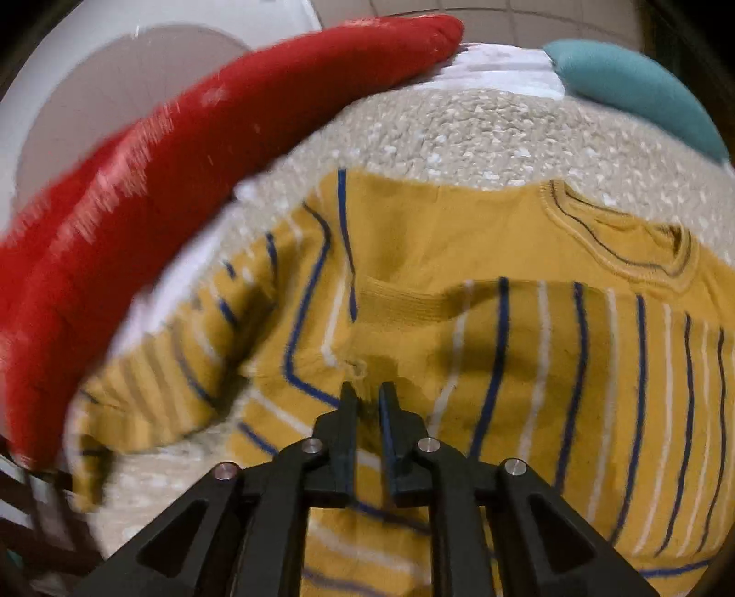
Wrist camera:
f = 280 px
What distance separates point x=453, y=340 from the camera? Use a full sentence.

The scene depth at point x=453, y=340 is 12.4 cm.

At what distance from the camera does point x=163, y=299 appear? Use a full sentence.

Point x=163, y=299 has a depth from the camera of 23.9 cm.

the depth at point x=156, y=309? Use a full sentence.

Point x=156, y=309 sits 23.6 cm from the camera.

